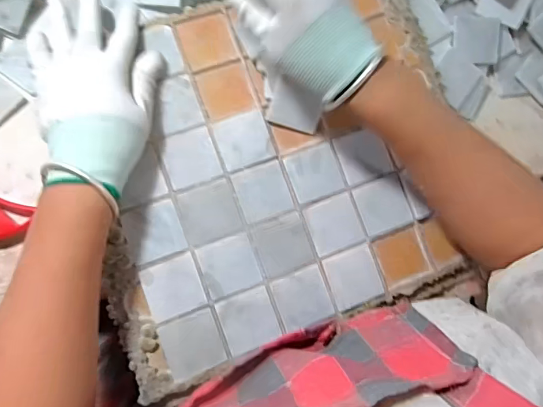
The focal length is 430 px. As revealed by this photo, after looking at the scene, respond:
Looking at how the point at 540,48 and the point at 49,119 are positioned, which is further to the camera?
the point at 540,48

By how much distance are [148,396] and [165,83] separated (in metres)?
0.271

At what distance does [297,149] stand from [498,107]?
24.1 cm

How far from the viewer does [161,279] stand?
0.384 meters

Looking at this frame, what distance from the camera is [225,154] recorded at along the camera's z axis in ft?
1.290

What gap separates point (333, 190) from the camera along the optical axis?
405mm

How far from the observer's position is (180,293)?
38.5cm

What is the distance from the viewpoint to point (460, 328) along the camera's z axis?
0.898ft

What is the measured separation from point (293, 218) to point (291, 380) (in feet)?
0.537

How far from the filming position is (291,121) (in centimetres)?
39.7

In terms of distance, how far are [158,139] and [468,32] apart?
0.339 meters

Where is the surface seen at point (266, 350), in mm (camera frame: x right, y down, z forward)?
(-2, 98, 299)

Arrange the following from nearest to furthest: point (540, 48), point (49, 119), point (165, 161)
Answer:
1. point (49, 119)
2. point (165, 161)
3. point (540, 48)

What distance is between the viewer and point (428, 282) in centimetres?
41.0

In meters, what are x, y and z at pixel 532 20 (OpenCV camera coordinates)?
(0.287, -0.201, 0.442)

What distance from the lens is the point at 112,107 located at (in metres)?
0.342

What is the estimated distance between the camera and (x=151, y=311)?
381 mm

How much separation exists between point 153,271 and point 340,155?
0.655 ft

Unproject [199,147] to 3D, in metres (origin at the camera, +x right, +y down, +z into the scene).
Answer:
(-0.066, -0.052, 0.393)

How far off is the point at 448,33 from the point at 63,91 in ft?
1.243

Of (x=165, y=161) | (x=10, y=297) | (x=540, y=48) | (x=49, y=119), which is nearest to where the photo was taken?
(x=10, y=297)

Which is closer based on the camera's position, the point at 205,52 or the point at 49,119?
the point at 49,119

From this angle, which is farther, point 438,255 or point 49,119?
point 438,255
